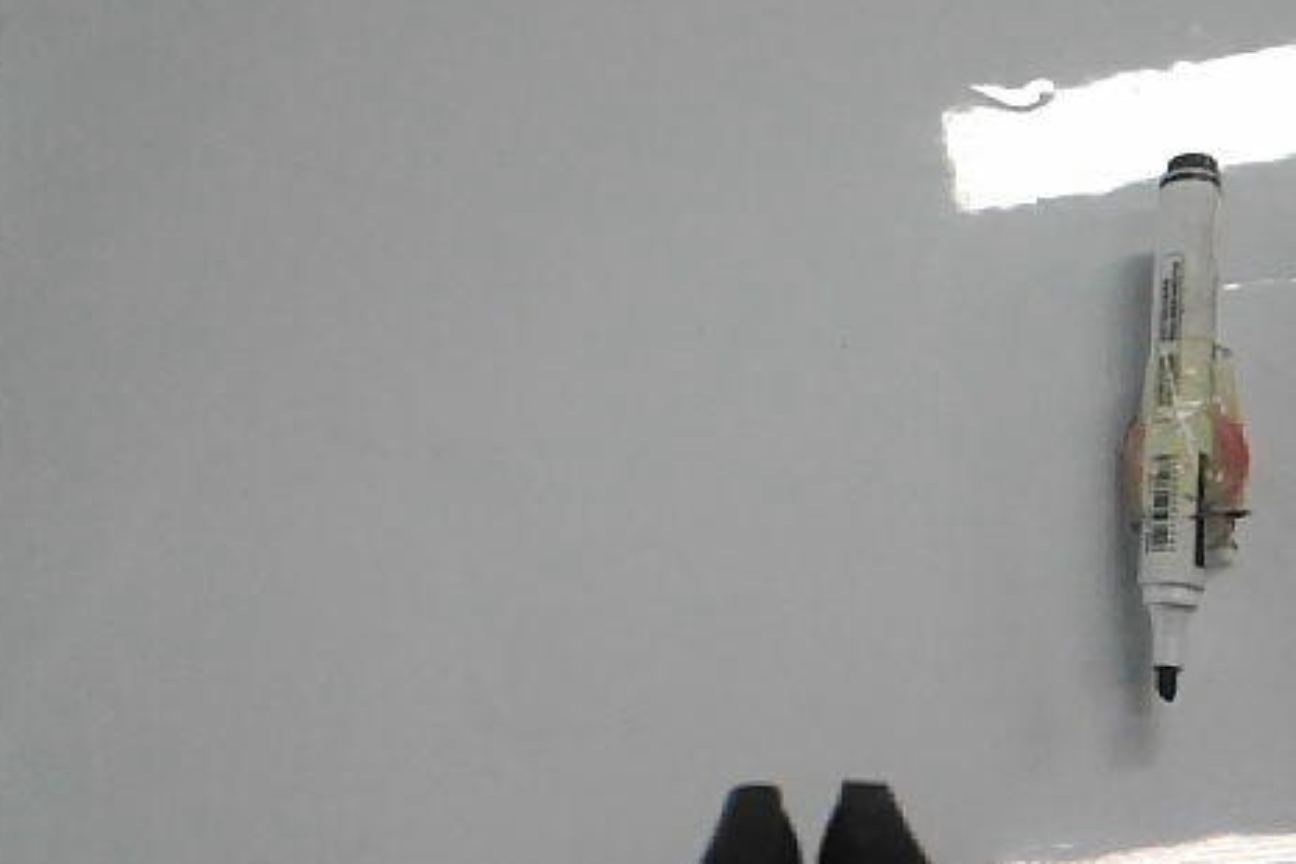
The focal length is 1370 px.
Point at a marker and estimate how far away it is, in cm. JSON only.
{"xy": [1180, 425], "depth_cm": 32.9}
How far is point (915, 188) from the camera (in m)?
0.378
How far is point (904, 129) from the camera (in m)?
0.384
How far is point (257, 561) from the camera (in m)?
0.354
